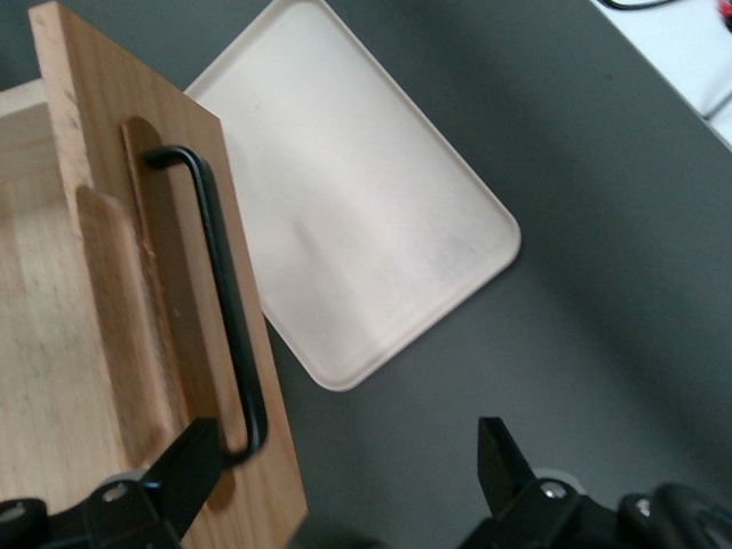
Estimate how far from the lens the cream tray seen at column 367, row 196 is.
473 mm
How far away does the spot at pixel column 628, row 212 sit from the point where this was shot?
420 mm
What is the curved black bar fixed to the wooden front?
It is a drawer handle.
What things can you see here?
There is a wooden drawer with a black handle, a cream tray on a grey surface, and black gripper parts along the bottom edge.
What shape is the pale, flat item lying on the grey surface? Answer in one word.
Rectangular
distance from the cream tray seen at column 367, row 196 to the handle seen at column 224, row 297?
307 mm
